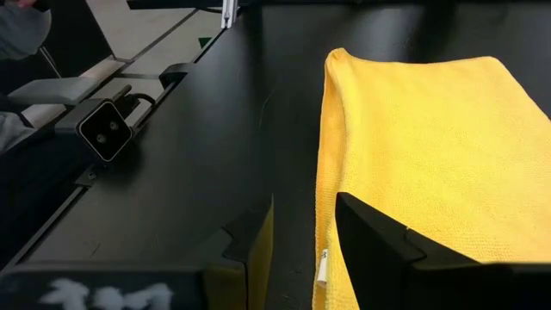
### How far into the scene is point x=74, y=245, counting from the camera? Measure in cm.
19.9

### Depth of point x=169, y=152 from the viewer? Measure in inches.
10.2

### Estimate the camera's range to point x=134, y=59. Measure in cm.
230.8

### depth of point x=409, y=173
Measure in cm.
21.3

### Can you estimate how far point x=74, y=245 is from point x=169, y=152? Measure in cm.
10.1

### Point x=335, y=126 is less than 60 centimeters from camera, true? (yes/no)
yes

